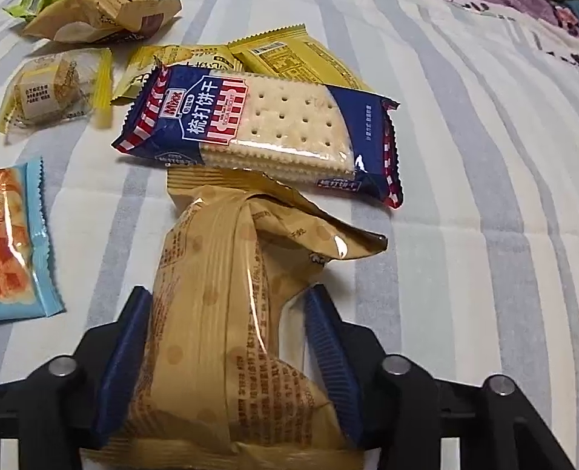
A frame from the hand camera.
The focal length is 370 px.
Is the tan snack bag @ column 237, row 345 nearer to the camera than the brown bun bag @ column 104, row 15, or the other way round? tan snack bag
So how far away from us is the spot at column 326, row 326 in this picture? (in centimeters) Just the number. 10.1
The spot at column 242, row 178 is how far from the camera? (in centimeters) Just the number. 12.1
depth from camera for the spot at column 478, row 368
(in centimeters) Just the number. 12.6
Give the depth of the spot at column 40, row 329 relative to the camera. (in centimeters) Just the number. 11.3
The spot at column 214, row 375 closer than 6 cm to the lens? nope
